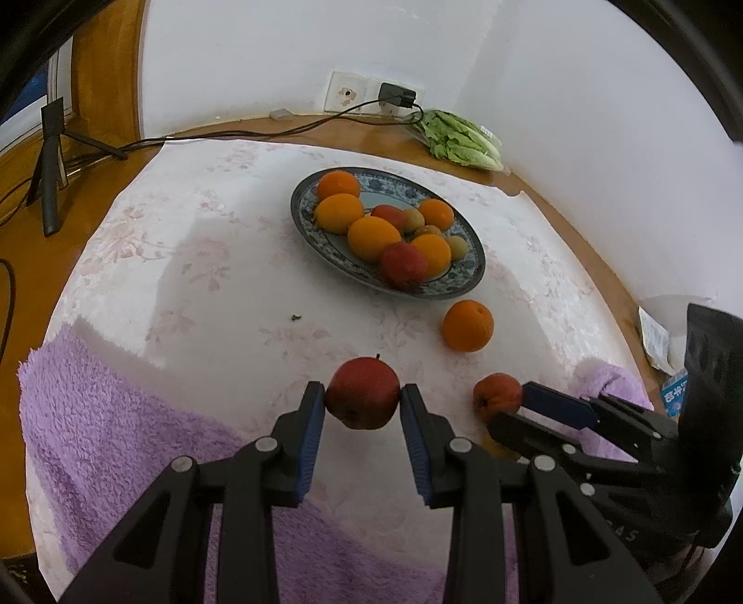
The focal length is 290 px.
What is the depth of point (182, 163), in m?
0.240
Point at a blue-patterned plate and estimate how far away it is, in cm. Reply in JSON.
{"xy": [380, 187], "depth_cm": 27.8}
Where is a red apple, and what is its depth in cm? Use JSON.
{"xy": [496, 393], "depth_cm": 14.9}
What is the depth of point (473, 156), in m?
0.439
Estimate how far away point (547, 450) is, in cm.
10.2
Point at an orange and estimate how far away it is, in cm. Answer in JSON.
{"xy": [468, 325], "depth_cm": 17.2}
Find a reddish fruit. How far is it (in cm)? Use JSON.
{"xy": [362, 395], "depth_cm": 11.0}
